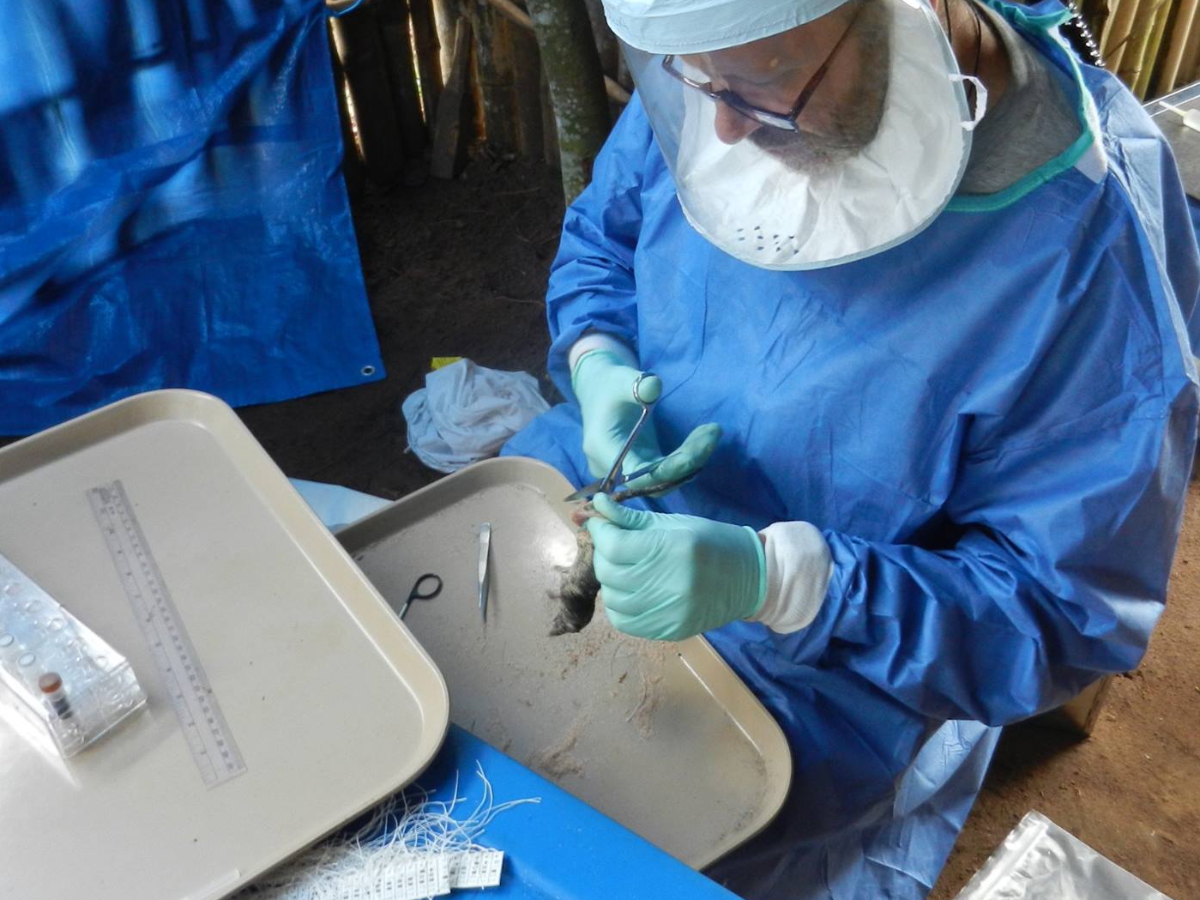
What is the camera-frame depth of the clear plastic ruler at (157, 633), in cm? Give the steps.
Edge pixels: (101, 484), (227, 781)
Actual span across the line of sight ≈ 39.4 cm
Apparent span = √((227 − 101)² + (781 − 484)²) = 323 px
Focal length ≈ 1110 px
Distance = focal length × actual span ÷ apparent span = 1110 × 39.4 ÷ 323 = 135.4 cm
